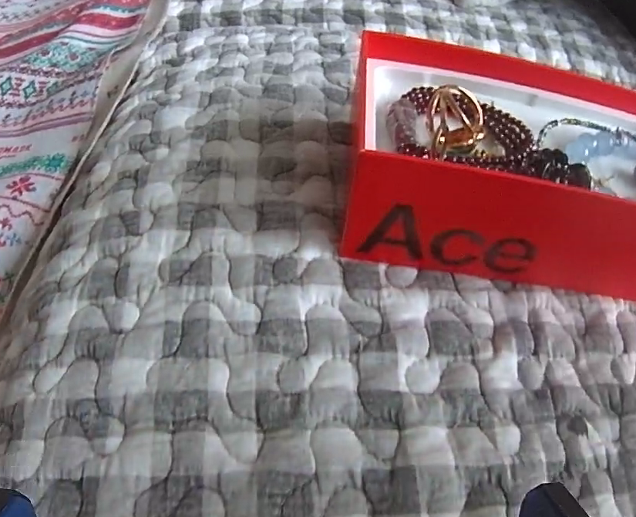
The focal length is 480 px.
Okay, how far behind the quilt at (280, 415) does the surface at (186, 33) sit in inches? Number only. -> 6.8
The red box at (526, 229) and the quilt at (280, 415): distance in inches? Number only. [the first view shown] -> 4.7
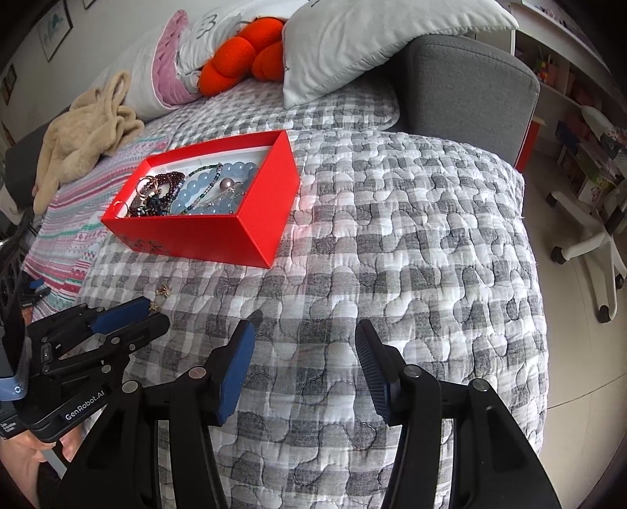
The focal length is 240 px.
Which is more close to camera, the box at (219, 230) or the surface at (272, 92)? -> box at (219, 230)
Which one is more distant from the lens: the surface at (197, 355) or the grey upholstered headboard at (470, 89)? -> grey upholstered headboard at (470, 89)
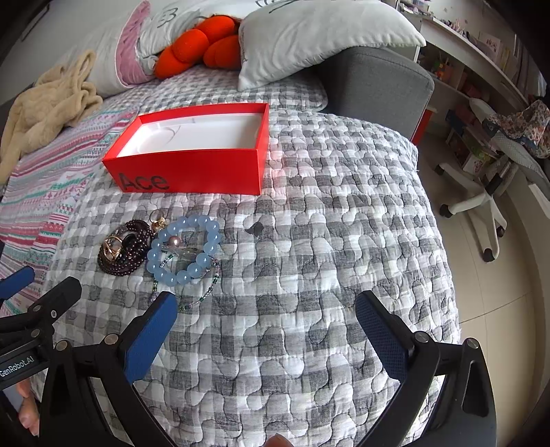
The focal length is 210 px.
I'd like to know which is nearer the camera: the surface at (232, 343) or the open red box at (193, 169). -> surface at (232, 343)
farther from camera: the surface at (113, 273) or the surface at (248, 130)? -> surface at (248, 130)
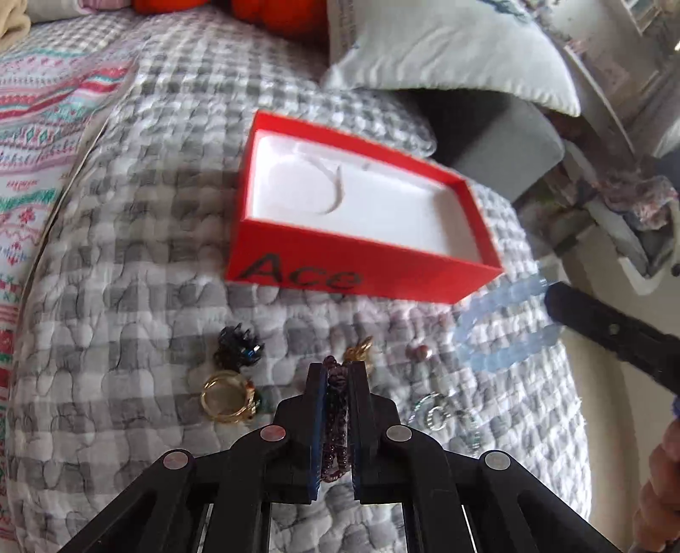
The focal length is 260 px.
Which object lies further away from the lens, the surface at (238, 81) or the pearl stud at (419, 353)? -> surface at (238, 81)
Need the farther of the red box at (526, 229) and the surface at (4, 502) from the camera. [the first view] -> red box at (526, 229)
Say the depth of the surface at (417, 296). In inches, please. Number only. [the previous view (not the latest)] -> 6.0
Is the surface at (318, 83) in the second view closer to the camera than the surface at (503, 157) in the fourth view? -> Yes.
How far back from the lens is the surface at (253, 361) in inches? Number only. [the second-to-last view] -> 5.1
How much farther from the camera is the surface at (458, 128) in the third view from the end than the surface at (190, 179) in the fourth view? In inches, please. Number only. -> 1.6
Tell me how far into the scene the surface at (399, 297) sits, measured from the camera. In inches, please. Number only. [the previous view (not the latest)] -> 6.0
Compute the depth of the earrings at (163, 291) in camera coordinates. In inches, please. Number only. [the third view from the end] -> 7.1
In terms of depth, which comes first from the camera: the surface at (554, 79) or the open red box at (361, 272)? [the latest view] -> open red box at (361, 272)
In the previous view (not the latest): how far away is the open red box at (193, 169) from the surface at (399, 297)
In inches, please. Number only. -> 8.7
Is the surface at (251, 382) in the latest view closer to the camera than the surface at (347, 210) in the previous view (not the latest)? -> Yes.
